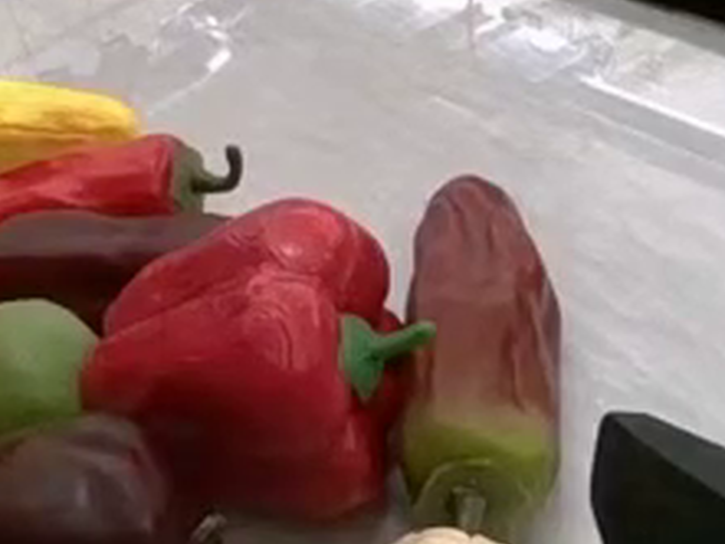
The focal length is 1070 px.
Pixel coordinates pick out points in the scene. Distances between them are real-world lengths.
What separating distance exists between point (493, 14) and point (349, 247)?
0.764 ft

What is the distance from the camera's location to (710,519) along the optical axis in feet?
0.306

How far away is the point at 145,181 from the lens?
13.21 inches

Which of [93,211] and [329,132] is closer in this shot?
[93,211]

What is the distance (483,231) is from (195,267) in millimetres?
84

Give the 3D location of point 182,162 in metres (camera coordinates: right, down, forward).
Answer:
(-0.060, -0.036, 0.343)

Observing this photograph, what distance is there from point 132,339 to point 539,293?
0.337ft

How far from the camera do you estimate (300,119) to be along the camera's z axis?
0.410m

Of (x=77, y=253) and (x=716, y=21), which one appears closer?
(x=77, y=253)

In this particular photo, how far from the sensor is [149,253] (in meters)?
0.305

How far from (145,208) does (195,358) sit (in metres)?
0.122

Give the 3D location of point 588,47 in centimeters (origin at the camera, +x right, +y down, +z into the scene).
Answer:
(8.1, -8.3, 41.9)

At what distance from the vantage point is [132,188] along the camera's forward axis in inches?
13.20

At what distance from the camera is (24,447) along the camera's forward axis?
200 mm

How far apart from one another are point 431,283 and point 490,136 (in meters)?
0.123

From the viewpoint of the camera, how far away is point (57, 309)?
0.919ft

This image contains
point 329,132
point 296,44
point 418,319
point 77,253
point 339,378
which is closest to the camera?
point 339,378

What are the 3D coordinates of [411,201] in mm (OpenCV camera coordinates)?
(14, -23, 358)

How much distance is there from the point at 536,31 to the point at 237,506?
0.262 meters

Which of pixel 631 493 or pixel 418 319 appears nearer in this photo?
pixel 631 493

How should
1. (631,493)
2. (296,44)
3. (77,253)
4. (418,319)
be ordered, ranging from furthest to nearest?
1. (296,44)
2. (77,253)
3. (418,319)
4. (631,493)

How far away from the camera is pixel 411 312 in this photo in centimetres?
26.7

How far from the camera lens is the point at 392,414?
0.246 metres
